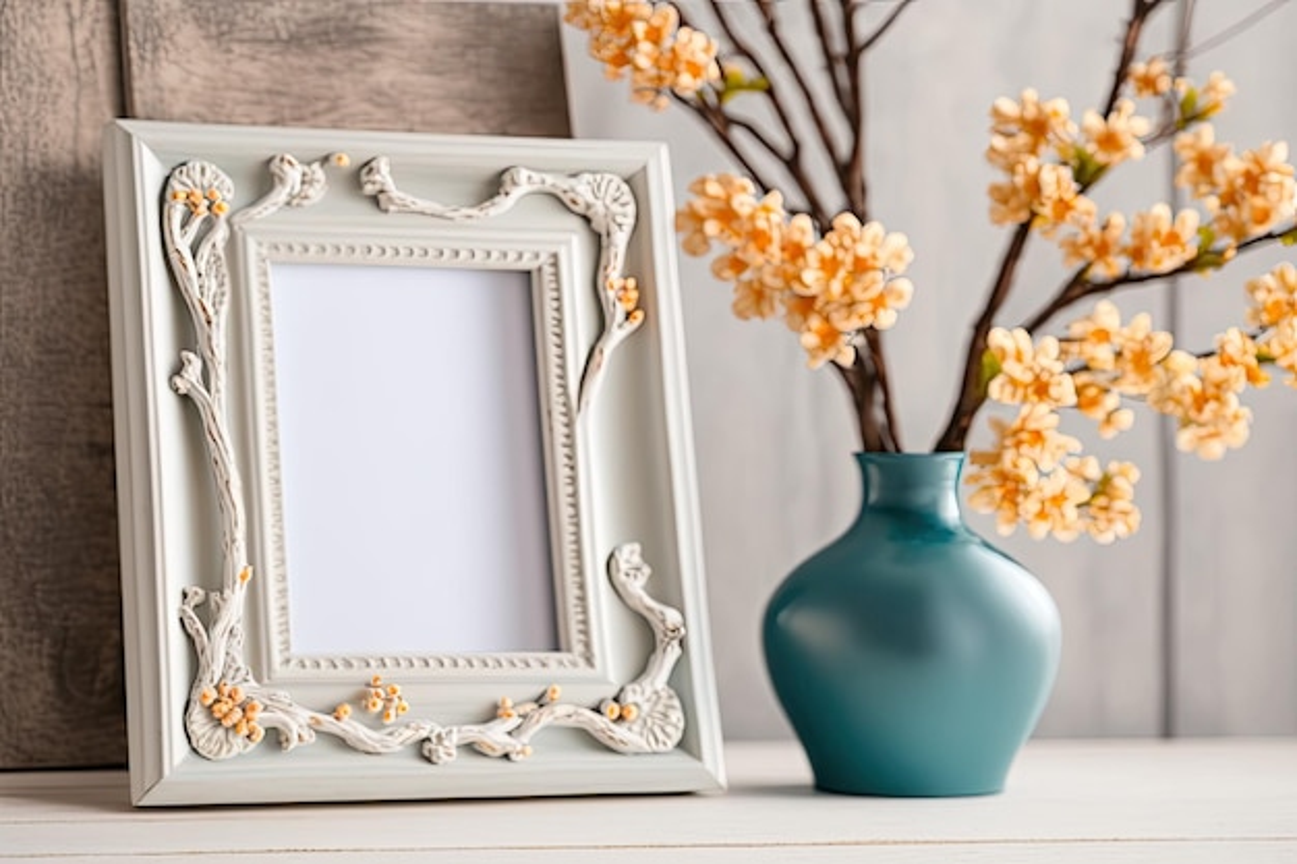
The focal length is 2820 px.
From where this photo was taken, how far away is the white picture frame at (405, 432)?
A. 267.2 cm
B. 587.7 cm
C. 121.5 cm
C
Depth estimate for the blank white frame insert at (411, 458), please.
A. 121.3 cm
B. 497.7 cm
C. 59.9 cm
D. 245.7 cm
A
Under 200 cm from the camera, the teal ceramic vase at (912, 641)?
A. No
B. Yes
B
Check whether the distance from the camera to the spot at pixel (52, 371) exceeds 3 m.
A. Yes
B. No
B
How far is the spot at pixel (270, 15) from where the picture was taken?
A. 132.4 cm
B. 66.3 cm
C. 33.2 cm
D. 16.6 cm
A
